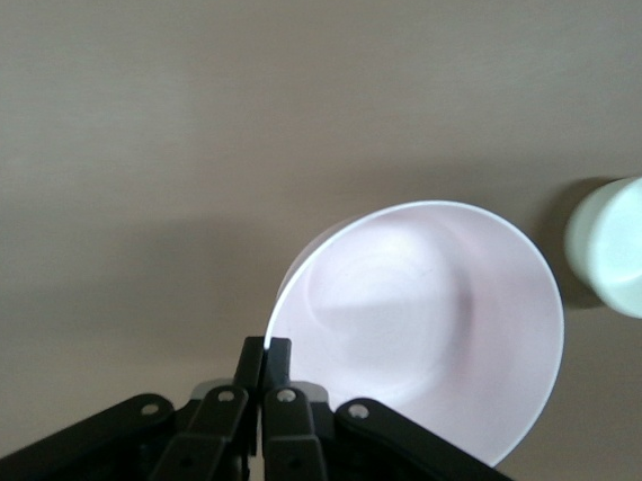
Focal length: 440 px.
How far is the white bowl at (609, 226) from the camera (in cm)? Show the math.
Physical span ≈ 9.7 cm
Edge pixels: (608, 184), (608, 305)
Span in the image = 305 - 184 = 121 px
Depth = focal length * physical span / span in the image = 440 * 9.7 / 121 = 35.3 cm
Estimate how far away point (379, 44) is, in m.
0.342
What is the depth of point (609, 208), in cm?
33.6
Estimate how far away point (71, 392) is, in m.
0.372
